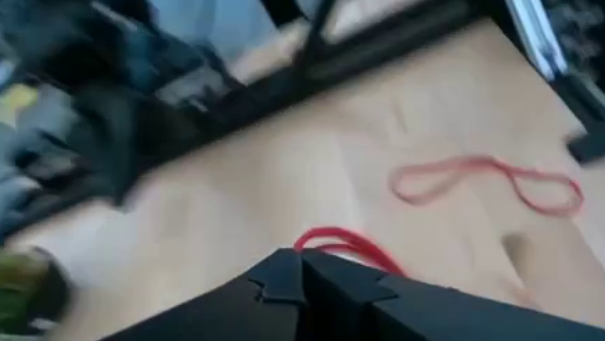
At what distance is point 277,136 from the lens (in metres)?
0.516

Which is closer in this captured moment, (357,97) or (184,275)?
(184,275)

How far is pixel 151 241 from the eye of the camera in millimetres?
493

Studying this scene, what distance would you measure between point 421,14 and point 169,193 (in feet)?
1.162

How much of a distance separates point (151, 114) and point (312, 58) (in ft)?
0.788

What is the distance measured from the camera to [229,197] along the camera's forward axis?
0.485m

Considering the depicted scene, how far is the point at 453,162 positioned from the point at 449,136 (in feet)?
0.100

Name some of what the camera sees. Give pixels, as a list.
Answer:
- red rubber band (349, 246)

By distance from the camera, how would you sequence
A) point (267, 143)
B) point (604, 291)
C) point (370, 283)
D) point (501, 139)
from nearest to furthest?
point (370, 283), point (604, 291), point (501, 139), point (267, 143)

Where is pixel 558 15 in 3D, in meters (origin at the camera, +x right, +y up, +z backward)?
(0.251, 0.152, -0.478)

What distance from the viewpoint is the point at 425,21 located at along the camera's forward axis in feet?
1.664

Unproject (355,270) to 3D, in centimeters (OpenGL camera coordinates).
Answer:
(1.0, -2.0, -9.1)

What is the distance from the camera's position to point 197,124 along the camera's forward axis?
565 millimetres

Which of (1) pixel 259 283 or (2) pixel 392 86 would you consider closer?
(1) pixel 259 283

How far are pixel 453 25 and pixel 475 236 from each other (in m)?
0.250

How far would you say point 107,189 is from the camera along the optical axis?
0.948ft

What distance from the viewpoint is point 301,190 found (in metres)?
0.447

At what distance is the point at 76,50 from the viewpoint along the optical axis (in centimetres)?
30.4
